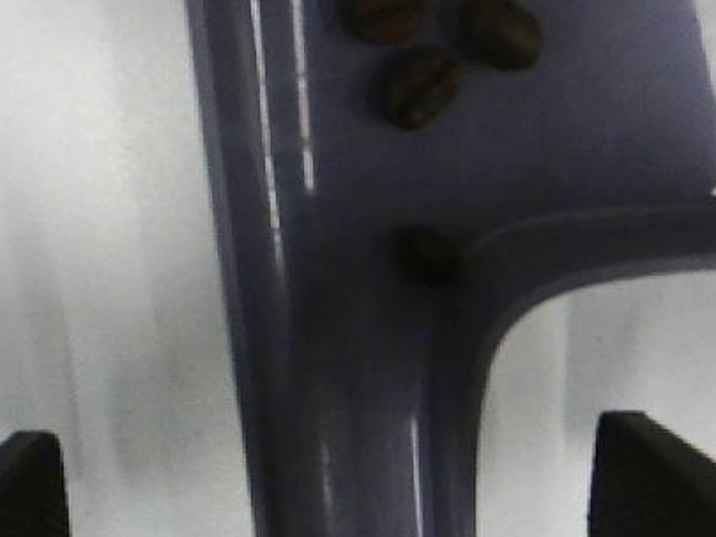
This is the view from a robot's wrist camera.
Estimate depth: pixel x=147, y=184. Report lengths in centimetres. 12.9 cm
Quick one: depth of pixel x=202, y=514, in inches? 5.8 in
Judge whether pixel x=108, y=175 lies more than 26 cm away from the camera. no
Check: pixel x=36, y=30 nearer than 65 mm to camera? no
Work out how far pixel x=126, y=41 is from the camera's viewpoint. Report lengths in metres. 0.122 m
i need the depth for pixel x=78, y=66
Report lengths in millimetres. 122 mm
